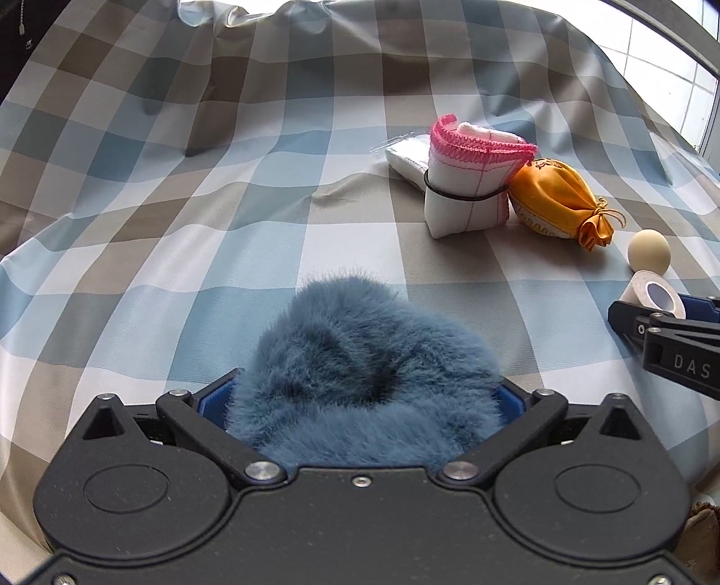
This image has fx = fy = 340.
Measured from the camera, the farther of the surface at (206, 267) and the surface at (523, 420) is the surface at (206, 267).
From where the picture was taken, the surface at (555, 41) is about 338 millimetres away.
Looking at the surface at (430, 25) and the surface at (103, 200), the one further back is the surface at (430, 25).
